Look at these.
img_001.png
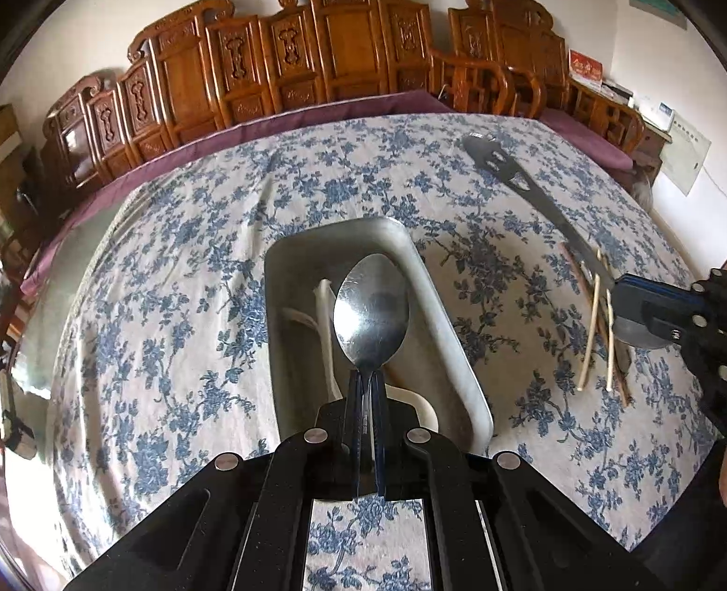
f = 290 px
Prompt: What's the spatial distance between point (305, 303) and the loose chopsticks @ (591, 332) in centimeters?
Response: 28.2 cm

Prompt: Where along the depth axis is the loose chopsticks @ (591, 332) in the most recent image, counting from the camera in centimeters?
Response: 21.7 cm

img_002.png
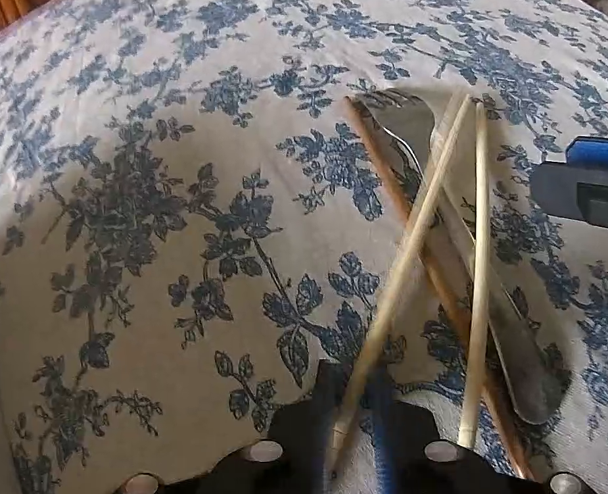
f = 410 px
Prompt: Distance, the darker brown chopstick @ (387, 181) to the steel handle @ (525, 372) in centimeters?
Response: 9.6 cm

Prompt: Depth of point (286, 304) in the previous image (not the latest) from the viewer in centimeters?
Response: 24.0 cm

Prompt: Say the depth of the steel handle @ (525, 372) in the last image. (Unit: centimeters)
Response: 12.0 cm

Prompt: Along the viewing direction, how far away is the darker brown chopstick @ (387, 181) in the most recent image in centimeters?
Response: 16.9 cm

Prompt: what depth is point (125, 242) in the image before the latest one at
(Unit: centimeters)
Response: 37.2 cm

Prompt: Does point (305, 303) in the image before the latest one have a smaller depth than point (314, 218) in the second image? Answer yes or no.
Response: no

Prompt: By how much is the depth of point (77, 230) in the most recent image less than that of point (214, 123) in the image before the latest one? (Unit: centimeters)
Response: 77.1 cm

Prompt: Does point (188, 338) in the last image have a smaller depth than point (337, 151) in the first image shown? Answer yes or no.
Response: yes

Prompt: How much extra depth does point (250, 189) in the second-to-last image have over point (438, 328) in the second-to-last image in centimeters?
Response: 19.4 cm

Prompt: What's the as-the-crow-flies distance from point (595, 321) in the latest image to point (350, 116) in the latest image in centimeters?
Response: 14.8 cm

